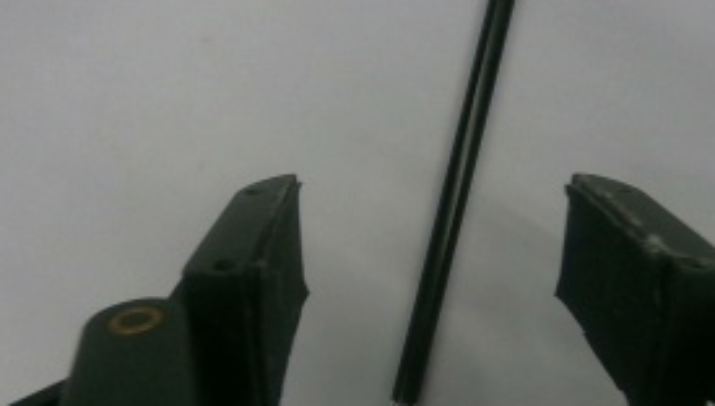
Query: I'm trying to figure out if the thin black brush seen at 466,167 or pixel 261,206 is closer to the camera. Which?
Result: Between pixel 261,206 and the thin black brush seen at 466,167, the nearer to the camera turns out to be pixel 261,206.
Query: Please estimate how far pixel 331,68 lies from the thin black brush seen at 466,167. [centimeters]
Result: The distance from pixel 331,68 to the thin black brush seen at 466,167 is 3.9 cm.
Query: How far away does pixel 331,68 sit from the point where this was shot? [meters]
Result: Pixel 331,68 sits 0.133 m from the camera.
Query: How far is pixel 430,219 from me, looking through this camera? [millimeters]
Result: The estimated depth of pixel 430,219 from the camera is 125 mm.
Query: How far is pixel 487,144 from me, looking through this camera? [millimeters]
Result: The depth of pixel 487,144 is 126 mm.
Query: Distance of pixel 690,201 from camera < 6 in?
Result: yes
